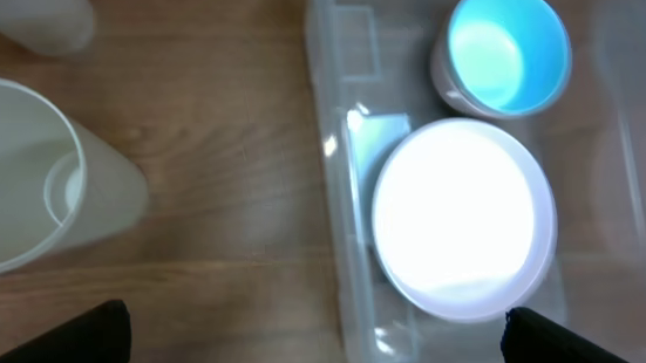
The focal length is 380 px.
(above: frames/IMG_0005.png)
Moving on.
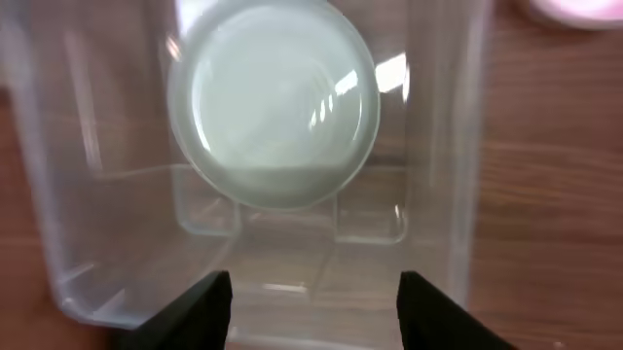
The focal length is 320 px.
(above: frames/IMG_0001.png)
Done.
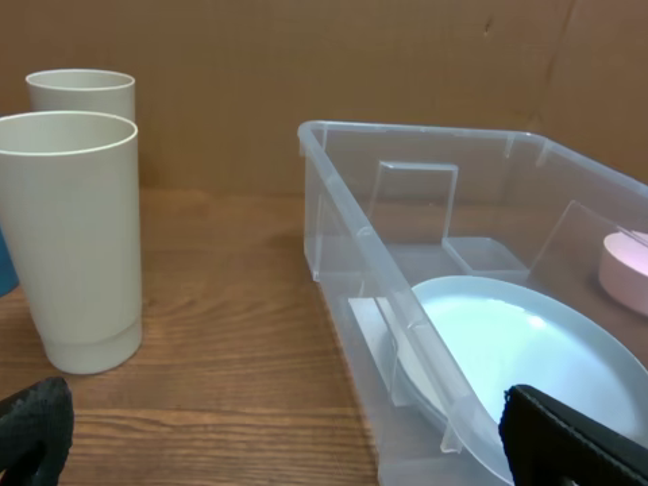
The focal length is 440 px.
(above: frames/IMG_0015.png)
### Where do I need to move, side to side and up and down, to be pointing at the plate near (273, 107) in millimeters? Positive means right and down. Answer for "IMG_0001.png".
(-34, -6)

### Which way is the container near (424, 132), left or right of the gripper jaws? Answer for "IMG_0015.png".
right

